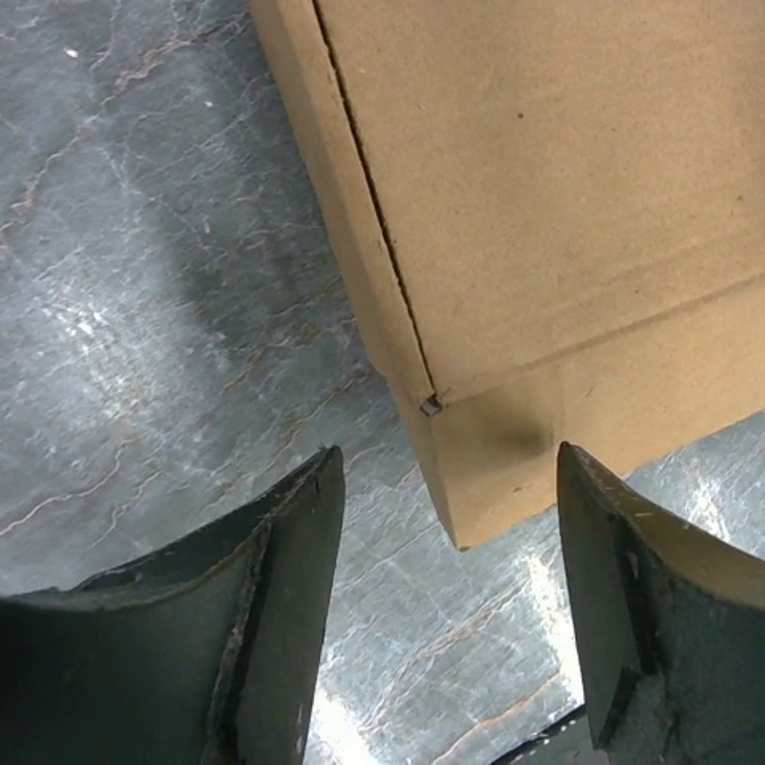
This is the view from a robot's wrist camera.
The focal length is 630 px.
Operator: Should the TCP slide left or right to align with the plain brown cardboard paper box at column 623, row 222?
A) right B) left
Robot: A
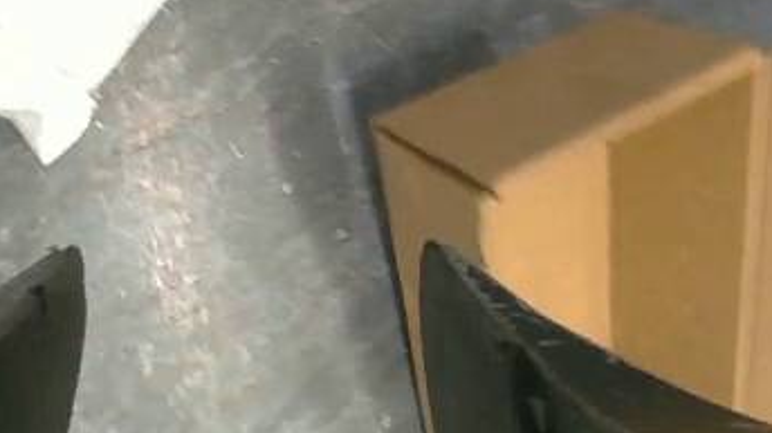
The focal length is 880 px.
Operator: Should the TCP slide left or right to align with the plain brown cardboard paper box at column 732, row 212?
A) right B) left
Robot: A
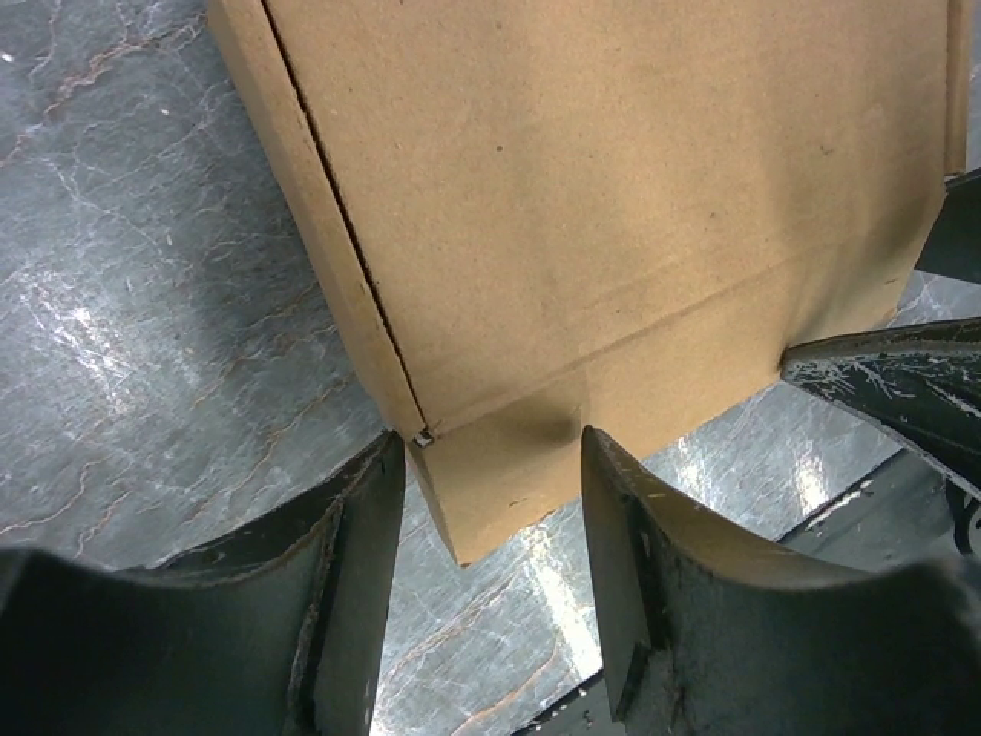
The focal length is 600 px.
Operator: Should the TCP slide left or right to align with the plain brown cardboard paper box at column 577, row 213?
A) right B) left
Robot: A
